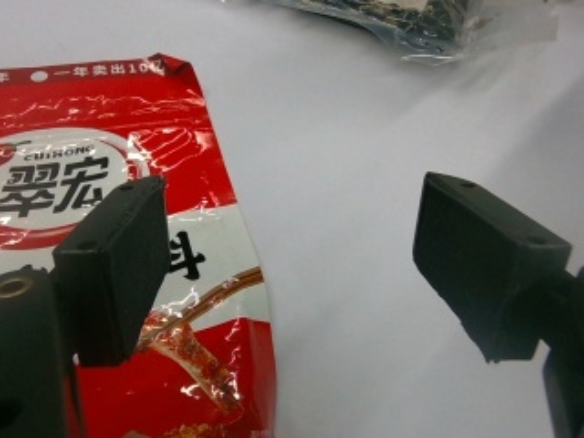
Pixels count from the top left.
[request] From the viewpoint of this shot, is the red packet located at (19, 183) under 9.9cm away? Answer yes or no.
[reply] No.
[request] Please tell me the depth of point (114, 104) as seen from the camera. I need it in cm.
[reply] Approx. 19.4cm.
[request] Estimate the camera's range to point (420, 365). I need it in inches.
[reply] Approx. 5.9in.
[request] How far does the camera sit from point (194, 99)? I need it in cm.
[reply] Approx. 20.8cm.
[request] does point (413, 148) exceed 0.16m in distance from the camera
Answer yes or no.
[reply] Yes.
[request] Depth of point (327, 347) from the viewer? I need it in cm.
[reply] Approx. 14.9cm.
